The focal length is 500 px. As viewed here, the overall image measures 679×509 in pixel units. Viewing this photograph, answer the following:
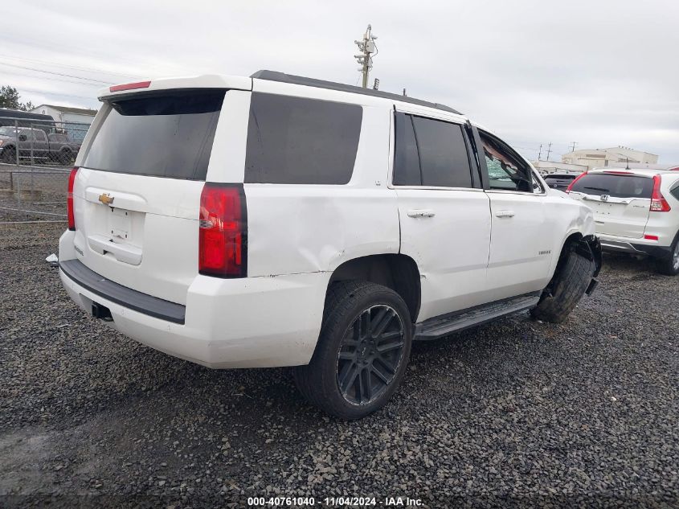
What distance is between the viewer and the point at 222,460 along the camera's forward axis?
2598mm

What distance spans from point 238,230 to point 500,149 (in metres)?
2.86

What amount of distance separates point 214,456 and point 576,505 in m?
1.81

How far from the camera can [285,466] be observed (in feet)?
8.46

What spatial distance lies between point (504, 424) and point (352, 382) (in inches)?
39.8

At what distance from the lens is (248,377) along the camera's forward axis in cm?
350

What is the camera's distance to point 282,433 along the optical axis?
2.86m

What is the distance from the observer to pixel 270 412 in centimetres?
307

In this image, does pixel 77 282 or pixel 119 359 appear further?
pixel 119 359

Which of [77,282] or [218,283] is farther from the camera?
[77,282]

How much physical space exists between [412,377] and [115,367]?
7.00 feet

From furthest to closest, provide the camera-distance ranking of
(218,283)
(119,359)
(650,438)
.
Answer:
1. (119,359)
2. (650,438)
3. (218,283)

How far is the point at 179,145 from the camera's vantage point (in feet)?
8.63

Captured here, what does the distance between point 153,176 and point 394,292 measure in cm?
153

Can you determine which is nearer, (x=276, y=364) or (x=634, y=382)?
(x=276, y=364)

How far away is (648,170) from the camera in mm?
8438

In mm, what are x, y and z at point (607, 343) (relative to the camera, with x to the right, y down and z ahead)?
(2516, 836, 4715)

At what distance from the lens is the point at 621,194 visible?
8047 mm

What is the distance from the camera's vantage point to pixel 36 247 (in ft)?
23.8

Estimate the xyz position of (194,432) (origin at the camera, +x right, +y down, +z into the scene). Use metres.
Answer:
(-0.82, 1.00, 2.82)

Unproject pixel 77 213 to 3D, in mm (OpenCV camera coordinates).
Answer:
(-1726, -270, 3314)

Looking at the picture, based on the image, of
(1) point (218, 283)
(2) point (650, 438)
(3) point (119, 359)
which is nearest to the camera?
(1) point (218, 283)

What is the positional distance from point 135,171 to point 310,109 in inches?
40.7
